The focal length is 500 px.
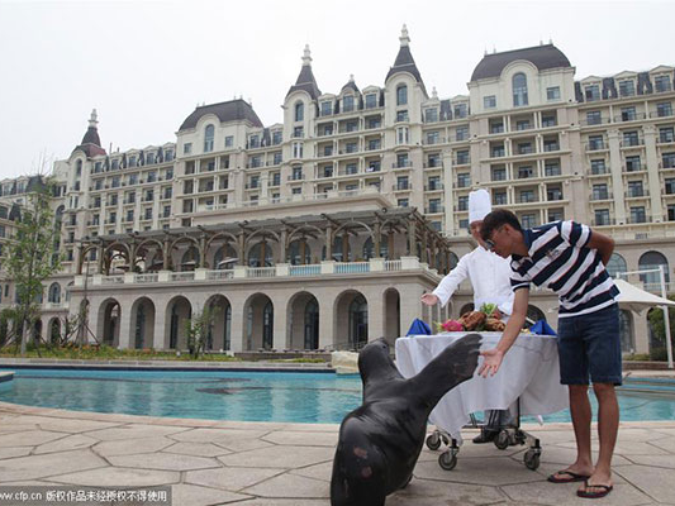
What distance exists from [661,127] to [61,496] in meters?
47.0

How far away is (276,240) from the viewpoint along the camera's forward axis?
3265cm

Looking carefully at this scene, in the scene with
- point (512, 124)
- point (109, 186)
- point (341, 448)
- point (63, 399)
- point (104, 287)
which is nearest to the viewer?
point (341, 448)

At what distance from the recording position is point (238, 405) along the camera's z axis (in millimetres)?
8652

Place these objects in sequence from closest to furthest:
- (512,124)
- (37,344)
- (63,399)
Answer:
(63,399), (37,344), (512,124)

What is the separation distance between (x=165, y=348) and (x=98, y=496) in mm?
30412

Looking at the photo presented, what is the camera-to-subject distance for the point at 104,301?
32.9 m

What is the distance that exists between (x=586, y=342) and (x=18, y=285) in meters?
26.8

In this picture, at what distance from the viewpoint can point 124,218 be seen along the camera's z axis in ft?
184

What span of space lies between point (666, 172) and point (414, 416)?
4459cm

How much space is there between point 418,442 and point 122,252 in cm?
3834

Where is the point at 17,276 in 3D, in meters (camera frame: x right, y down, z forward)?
(-15.02, 1.10, 23.63)

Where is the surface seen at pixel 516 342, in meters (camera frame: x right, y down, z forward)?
(1.11, 0.56, 3.12)

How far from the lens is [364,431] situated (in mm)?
2138

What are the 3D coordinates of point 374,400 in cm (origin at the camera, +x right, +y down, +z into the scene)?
(18, 73, 249)

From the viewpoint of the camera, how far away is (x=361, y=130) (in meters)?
45.5

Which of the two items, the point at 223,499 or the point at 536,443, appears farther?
the point at 536,443

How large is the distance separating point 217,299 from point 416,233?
41.6 ft

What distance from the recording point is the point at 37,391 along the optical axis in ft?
36.3

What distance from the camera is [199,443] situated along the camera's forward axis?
385 cm

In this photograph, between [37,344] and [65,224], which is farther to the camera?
[65,224]

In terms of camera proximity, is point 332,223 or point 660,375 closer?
point 660,375

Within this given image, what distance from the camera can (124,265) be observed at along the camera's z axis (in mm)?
39828
